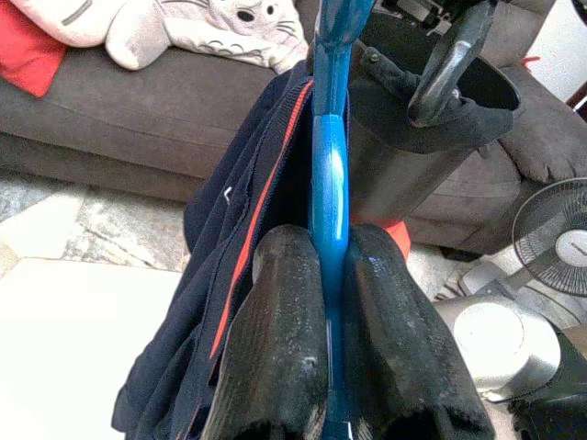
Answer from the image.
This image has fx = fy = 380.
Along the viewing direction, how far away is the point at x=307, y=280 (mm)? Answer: 70
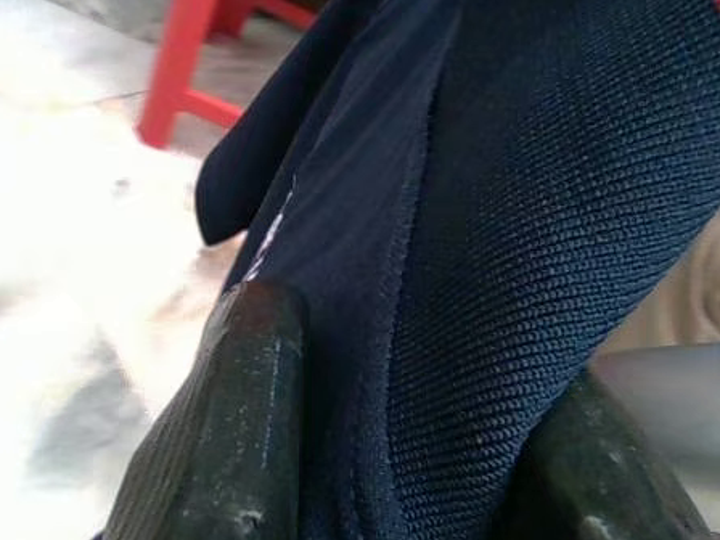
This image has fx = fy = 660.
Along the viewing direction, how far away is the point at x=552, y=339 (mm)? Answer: 63
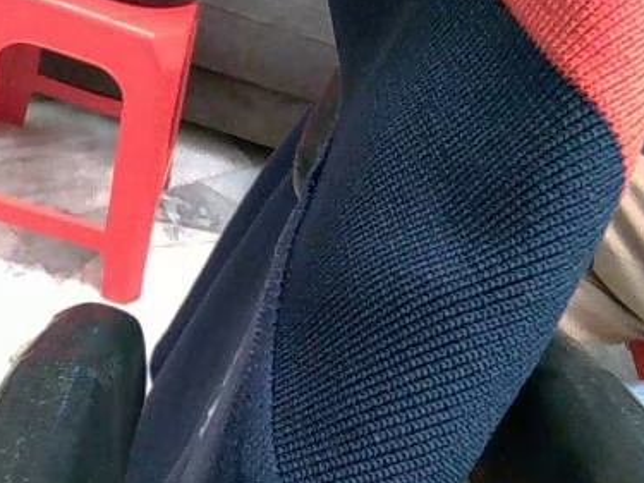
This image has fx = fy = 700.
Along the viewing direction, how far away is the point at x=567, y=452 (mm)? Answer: 71
